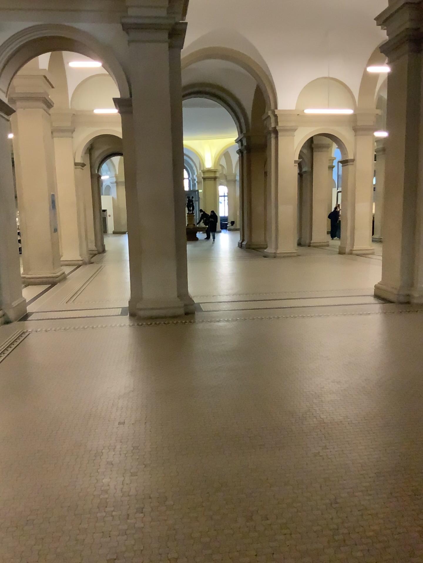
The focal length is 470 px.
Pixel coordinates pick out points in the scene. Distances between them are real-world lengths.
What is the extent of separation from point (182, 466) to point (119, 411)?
3.18ft

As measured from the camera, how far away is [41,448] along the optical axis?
3.09 metres

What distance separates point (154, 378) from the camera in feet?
14.1

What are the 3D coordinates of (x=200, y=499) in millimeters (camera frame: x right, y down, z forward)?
(-54, 1207, 2514)

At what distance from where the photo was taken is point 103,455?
2982 millimetres

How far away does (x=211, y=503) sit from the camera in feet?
8.13

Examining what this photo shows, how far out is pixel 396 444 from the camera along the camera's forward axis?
3.04 metres

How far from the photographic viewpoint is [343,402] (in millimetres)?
3695

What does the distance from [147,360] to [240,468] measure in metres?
2.15

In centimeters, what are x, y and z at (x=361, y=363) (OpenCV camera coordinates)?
(147, 85, 455)

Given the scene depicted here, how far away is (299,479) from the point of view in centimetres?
267

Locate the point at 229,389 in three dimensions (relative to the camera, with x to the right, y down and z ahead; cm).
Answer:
(16, 98, 402)

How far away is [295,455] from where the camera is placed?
2934 mm

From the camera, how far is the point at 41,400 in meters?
3.86

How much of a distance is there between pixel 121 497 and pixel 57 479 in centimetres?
44

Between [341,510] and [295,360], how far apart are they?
2.32m
